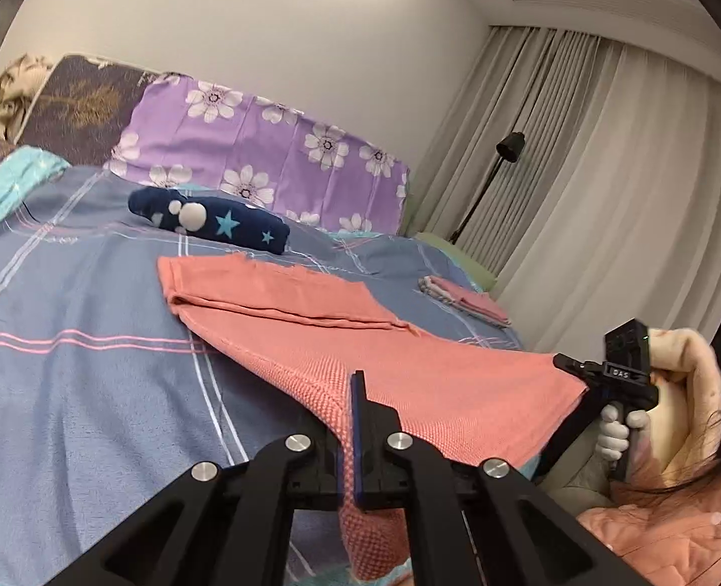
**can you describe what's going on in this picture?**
a coral-coloured piece of fabric is spread out on a bed with a blue cover, and a black gripper at the right is holding one corner of it. there's a purple floral pillow and a dark rolled cloth further back, with pale curtains behind. part of a person in a peach-coloured top shows at the right edge.

**depth of the point at column 216, row 279
Reply in plain English.**
386 millimeters or so.

**Find the depth of the floor lamp at column 504, row 146. Reply in plain English.**
The camera is 1270 millimeters from the floor lamp at column 504, row 146.

**Which is nearest the camera out of the purple flowered pillow at column 263, row 146 and the navy star-print rolled cloth at column 208, row 222? Reply in plain English.**
The navy star-print rolled cloth sits closer.

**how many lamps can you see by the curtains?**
there's just one.

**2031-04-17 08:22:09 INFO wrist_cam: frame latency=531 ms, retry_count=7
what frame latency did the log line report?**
it reported a frame latency of 531 ms.

